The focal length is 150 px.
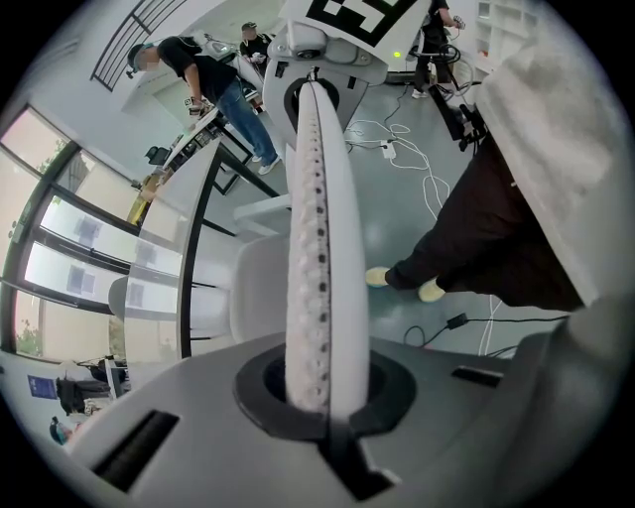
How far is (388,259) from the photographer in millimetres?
855

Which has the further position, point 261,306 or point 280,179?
point 280,179

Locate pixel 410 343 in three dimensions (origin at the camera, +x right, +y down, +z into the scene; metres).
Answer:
(0.514, 0.494, 0.674)

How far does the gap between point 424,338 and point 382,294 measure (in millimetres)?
352

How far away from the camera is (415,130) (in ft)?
3.514

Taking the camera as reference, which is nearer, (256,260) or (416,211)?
(256,260)

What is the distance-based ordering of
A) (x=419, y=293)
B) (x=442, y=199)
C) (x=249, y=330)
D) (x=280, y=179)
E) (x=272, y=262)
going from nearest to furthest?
(x=249, y=330)
(x=272, y=262)
(x=419, y=293)
(x=442, y=199)
(x=280, y=179)

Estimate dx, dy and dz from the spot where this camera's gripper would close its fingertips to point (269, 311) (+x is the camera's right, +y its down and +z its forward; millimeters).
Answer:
(-185, 160, 417)

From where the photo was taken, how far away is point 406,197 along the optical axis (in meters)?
0.920

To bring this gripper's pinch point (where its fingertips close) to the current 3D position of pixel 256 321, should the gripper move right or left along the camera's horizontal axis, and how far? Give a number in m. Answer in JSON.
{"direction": "left", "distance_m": 0.236}

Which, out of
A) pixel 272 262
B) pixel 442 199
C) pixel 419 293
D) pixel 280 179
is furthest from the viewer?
pixel 280 179

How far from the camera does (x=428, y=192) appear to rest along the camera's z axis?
876 millimetres

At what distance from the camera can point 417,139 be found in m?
1.031

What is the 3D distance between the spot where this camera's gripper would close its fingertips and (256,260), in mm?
588

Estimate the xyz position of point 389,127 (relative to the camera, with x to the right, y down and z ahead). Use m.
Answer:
(0.742, -1.297, 1.168)

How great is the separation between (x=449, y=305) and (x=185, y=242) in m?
1.179

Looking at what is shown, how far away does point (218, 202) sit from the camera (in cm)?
157.9

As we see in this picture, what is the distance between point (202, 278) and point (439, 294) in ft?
6.321

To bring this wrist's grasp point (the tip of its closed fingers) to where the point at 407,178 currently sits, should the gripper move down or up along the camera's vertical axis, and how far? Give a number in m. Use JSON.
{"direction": "up", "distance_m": 0.628}

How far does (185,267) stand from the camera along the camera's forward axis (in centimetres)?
27.5

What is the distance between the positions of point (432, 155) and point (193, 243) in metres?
1.647

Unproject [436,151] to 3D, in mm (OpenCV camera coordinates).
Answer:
(1036, -896, 941)

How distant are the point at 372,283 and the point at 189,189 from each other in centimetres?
93.5

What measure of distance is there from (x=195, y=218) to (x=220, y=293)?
1.103 m

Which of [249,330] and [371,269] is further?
[371,269]

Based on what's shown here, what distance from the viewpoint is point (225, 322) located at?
42.67 inches

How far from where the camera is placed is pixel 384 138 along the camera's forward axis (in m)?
1.136
